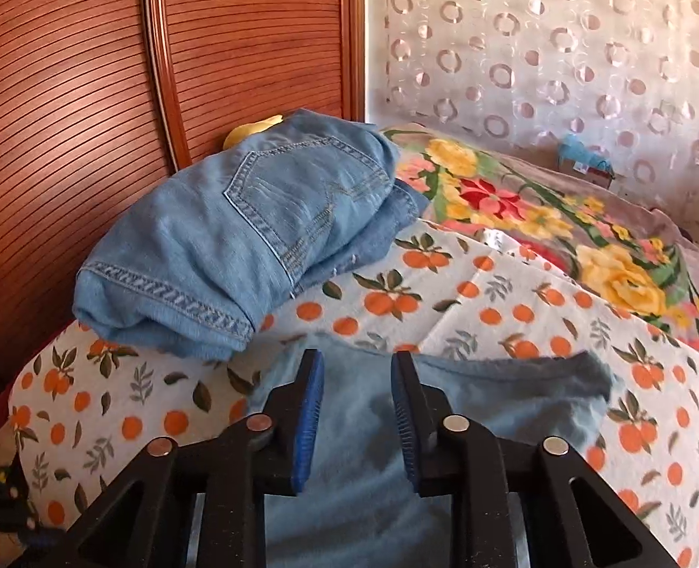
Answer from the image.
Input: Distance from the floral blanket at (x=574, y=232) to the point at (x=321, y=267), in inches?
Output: 33.4 in
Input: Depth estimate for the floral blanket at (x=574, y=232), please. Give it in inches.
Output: 30.7 in
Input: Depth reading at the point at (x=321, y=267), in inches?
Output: 10.1 in
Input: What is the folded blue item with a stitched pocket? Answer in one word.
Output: Jeans
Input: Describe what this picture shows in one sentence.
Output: An open gripper is over a grey-blue cloth on a white sheet printed with oranges, with folded blue jeans, a colourful floral fabric, brown wooden panels and a patterned curtain beyond.
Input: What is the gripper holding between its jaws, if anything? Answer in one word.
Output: Nothing
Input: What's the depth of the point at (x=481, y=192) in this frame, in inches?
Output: 35.8 in
